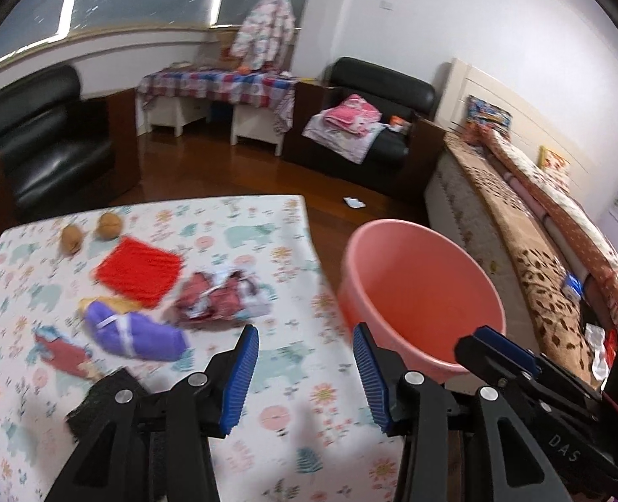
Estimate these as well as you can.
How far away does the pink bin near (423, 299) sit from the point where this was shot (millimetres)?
roughly 386 millimetres
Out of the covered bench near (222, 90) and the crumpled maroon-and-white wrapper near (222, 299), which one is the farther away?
the covered bench
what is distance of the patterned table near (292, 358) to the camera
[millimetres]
roughly 210 millimetres
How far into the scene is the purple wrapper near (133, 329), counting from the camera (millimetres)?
roughly 164 millimetres
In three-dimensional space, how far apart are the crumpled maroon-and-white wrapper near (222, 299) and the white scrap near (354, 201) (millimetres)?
roughly 1284 millimetres
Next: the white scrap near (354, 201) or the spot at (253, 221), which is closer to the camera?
the spot at (253, 221)
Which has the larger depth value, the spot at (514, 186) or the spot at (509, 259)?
the spot at (514, 186)
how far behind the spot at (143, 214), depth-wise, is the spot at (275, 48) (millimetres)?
roughly 1163 millimetres
